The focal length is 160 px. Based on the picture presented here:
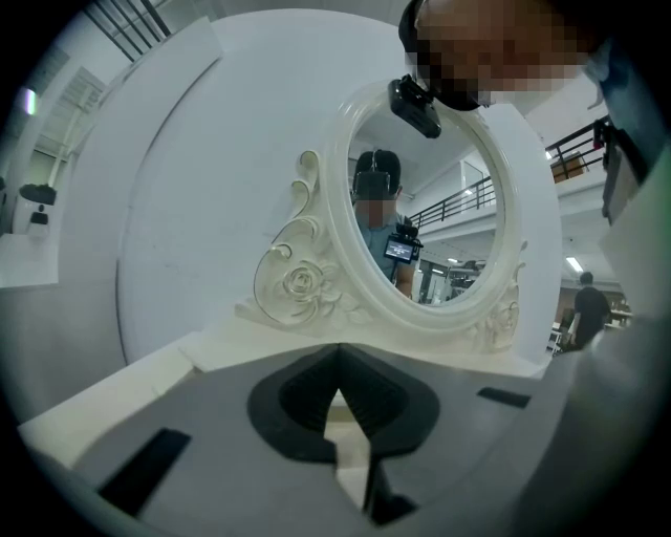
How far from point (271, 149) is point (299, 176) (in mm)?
133

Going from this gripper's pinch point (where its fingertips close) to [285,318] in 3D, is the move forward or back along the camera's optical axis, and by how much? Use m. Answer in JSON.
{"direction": "forward", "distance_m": 0.134}

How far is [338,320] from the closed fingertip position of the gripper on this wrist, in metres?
0.15

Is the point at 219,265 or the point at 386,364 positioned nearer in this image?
the point at 386,364

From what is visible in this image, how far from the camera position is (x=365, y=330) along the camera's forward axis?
0.26 meters

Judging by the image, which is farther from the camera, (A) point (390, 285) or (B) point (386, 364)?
(A) point (390, 285)

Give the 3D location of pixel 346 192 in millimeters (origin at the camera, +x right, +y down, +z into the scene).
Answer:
(18, -118, 235)

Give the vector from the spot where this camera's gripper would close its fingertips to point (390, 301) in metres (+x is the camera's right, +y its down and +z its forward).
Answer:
(0.081, 0.002, 0.134)

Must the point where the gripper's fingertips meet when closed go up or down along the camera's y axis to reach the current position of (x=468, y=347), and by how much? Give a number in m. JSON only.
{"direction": "down", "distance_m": 0.125}

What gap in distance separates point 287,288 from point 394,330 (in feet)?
0.63

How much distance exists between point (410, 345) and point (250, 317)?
0.29 meters

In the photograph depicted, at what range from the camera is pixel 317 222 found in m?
0.24

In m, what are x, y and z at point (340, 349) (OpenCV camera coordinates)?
(0.003, 0.056, 0.100)

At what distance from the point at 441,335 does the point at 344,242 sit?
25.4 centimetres

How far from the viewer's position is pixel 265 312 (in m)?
0.24

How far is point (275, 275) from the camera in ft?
0.79

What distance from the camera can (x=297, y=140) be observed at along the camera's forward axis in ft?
0.95

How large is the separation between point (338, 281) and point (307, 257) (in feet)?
0.20

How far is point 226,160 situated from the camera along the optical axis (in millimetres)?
287

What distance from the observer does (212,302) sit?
0.29 m

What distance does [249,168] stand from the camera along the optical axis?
11.40 inches

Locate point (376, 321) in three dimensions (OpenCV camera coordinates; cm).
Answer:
(7.1, 9.2, 25.6)

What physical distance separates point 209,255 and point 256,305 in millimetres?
178

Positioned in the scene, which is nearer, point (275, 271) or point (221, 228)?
point (275, 271)

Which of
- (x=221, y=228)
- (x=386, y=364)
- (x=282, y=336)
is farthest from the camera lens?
(x=221, y=228)

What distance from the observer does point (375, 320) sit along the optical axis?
0.840ft

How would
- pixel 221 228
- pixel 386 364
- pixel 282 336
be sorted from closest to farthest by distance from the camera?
pixel 386 364, pixel 282 336, pixel 221 228
